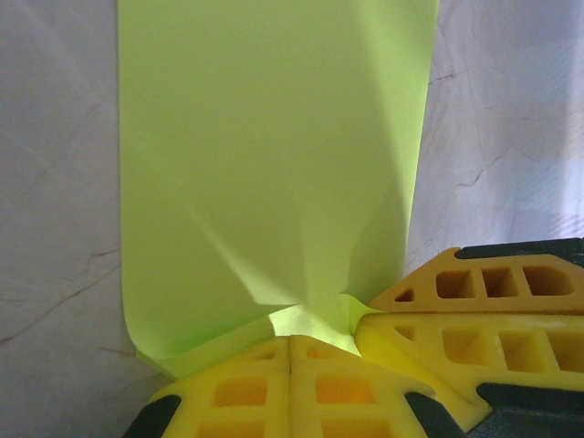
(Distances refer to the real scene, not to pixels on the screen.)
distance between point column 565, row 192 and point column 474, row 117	213 mm.
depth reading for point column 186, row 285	72 mm.
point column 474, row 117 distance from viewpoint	153 mm.
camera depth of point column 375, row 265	117 mm.
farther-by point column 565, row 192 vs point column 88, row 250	239 mm.
